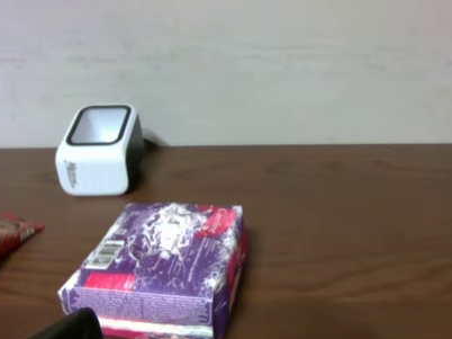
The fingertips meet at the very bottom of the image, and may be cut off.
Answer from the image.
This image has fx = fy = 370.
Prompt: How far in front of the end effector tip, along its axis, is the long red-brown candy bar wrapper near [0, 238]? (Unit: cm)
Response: 23.7 centimetres

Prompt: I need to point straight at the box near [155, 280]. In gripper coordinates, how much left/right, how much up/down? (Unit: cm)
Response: left by 8.7 centimetres, down by 8.9 centimetres

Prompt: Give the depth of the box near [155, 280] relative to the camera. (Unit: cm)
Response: 26.0 centimetres

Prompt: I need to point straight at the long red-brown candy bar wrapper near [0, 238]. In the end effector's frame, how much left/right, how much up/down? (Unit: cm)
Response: left by 27.5 centimetres, down by 11.1 centimetres

